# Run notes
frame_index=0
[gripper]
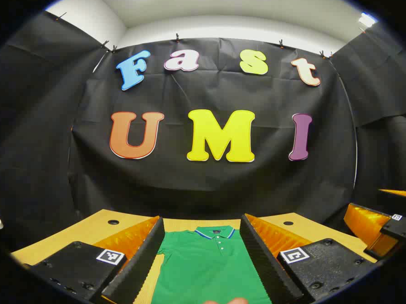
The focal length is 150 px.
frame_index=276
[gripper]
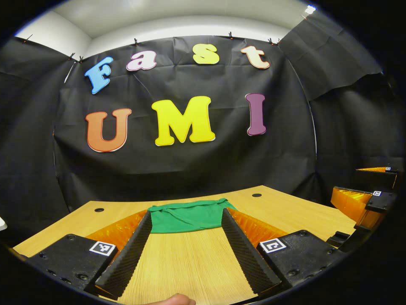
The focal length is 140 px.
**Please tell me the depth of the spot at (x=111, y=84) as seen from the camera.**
Roughly 62.3 cm

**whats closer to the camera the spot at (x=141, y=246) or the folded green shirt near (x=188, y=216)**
The spot at (x=141, y=246)

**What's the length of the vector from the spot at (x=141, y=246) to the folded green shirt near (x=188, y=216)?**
Roughly 44.7 cm

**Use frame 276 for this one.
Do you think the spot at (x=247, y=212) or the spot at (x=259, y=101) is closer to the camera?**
The spot at (x=247, y=212)

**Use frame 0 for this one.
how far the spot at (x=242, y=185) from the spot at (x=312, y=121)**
Roughly 58.4 cm

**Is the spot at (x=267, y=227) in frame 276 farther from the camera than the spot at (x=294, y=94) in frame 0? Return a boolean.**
False

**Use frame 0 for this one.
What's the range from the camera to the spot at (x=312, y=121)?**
Roughly 65.7 cm

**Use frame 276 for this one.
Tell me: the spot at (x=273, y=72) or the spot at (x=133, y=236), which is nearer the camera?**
The spot at (x=133, y=236)

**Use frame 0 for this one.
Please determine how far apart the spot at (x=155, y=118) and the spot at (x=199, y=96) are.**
Roughly 26.3 cm

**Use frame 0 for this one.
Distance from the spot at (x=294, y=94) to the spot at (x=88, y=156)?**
Roughly 125.9 cm

